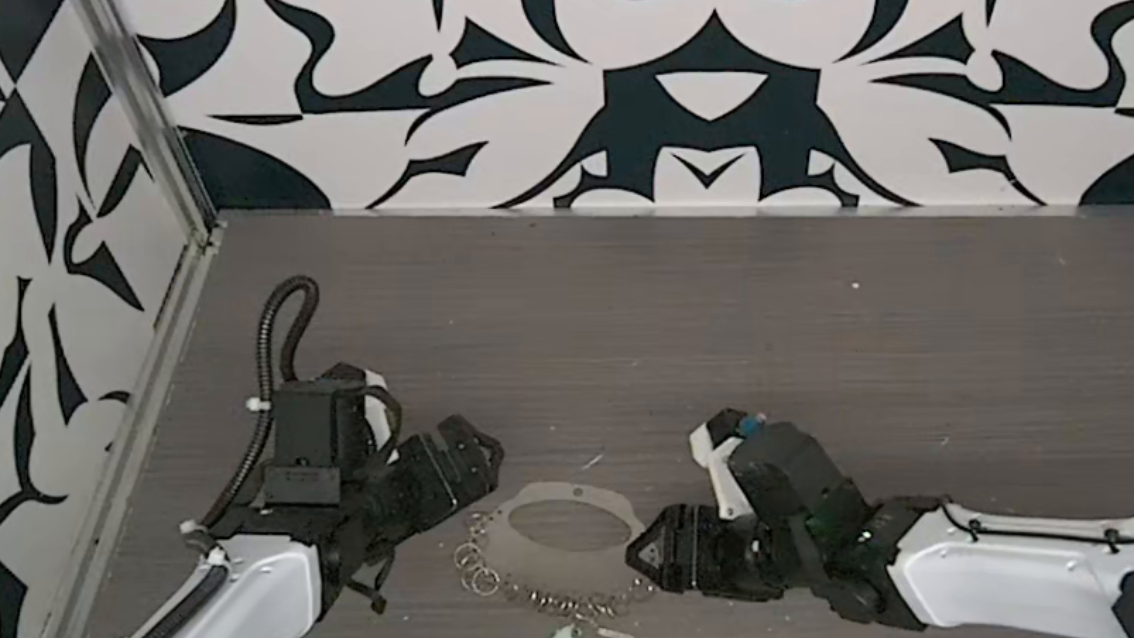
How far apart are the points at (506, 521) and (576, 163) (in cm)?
44.0
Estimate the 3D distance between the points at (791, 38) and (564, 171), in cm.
30.4
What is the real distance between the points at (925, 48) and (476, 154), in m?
0.50
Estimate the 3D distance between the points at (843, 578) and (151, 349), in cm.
84.5
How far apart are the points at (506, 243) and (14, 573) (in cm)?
58.0
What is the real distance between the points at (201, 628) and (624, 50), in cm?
75.7
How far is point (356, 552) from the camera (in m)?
0.70
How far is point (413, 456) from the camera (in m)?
0.81
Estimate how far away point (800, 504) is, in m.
0.72
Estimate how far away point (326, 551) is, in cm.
66.0
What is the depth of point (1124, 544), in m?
0.54
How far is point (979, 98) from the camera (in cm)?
116.6
